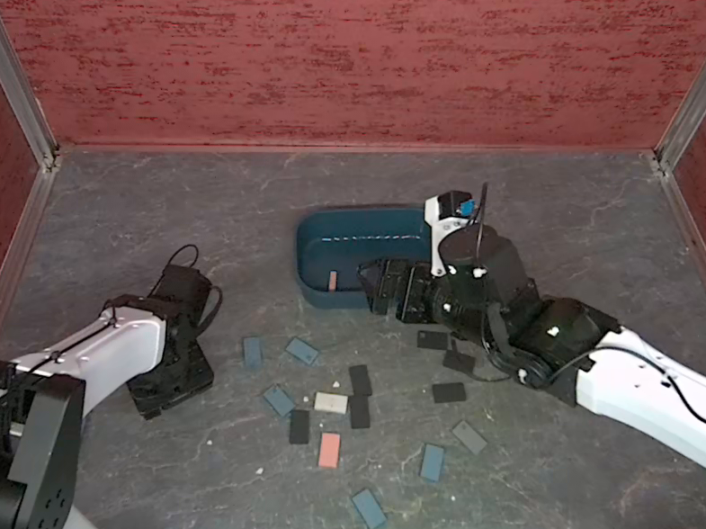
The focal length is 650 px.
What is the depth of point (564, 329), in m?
0.564
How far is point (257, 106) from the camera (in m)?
1.186
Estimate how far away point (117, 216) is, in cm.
114.0
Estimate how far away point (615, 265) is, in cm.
107.9
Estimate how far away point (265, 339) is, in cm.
97.9
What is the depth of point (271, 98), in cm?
116.9
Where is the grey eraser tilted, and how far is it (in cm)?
(462, 431), 89.1 cm
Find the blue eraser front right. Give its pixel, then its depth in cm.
(433, 457), 86.6 cm
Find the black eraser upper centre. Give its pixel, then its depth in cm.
(359, 374), 94.8 cm
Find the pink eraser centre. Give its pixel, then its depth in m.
(330, 443), 0.881 m
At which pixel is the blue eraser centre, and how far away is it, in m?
(279, 401), 0.917 m
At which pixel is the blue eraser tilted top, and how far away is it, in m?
(300, 349), 0.969 m
